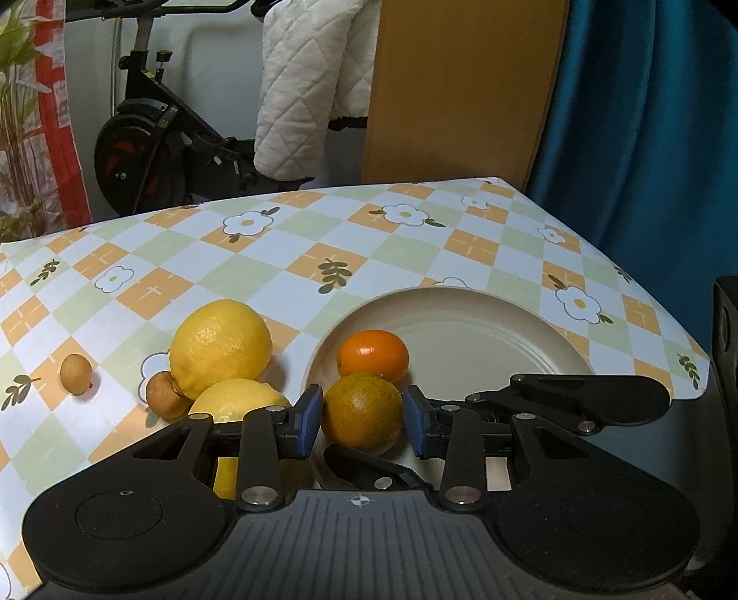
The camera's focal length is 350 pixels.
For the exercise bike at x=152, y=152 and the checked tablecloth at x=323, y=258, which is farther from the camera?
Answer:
the exercise bike
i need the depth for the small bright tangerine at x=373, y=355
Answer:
about 18.9 cm
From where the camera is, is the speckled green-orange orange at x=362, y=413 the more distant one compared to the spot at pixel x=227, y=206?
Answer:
no
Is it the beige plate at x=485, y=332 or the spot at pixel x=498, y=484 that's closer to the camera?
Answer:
the spot at pixel x=498, y=484
